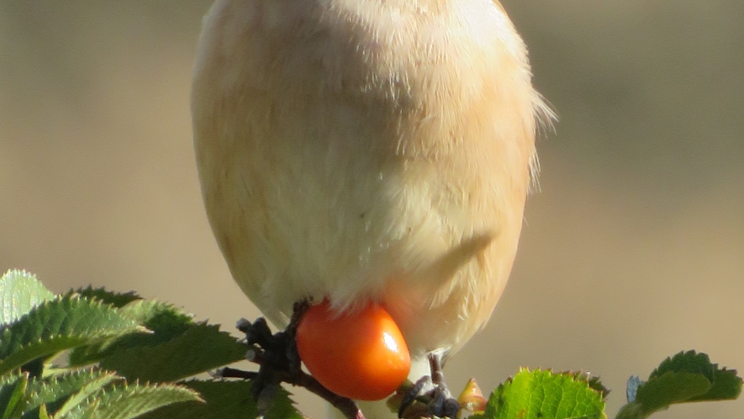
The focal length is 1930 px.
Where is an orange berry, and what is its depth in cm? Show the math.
Location: (353, 350)
Opposite edges: (298, 325), (407, 374)
Apparent size = sqrt((407 - 298)^2 + (374 - 325)^2) = 120 px
Actual size ≈ 1.8 cm
Distance = focal length * actual size / apparent size = 1930 * 1.8 / 120 = 28.9 cm
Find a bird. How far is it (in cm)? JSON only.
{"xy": [368, 127], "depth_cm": 33.7}
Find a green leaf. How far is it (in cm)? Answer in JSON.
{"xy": [240, 412], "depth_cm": 25.6}
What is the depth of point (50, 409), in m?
0.23
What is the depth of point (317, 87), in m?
0.34
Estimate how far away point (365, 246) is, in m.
0.34
